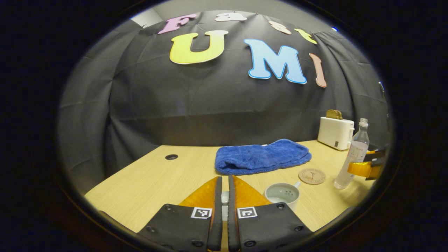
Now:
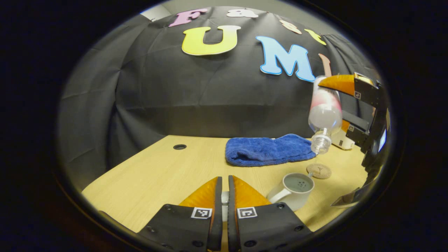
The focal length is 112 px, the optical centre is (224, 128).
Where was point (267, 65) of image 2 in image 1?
[255, 70]
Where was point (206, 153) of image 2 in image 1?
[197, 162]
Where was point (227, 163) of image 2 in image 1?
[216, 172]
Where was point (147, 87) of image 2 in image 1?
[138, 98]
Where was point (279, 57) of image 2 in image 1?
[268, 60]
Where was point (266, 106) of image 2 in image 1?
[256, 112]
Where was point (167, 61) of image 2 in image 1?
[156, 71]
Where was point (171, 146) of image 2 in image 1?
[163, 156]
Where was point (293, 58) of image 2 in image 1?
[283, 61]
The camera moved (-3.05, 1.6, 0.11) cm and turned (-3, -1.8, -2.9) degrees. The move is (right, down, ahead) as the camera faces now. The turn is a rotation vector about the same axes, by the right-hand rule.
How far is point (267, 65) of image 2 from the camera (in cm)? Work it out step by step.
Same point in image 1: (255, 70)
Lens distortion: too large to triangulate
Estimated depth ~ 46.3 cm
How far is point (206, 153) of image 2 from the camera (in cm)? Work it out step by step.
Same point in image 1: (197, 162)
Lens distortion: too large to triangulate
Estimated depth ~ 41.0 cm
